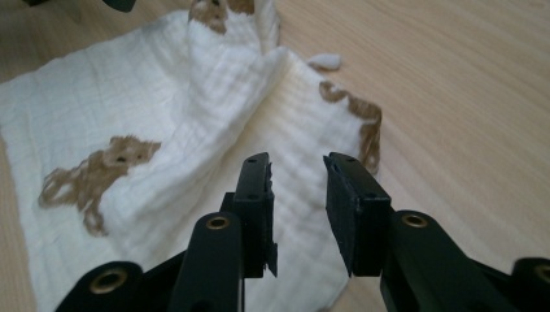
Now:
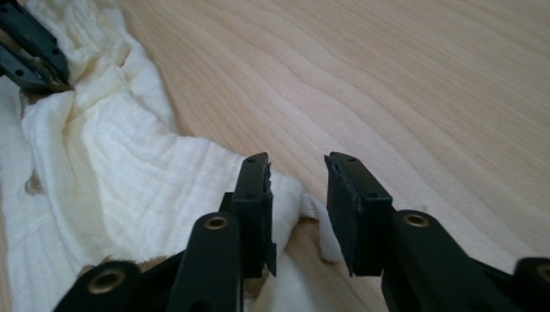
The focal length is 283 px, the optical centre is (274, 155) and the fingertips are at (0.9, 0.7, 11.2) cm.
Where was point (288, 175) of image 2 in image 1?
[295, 184]
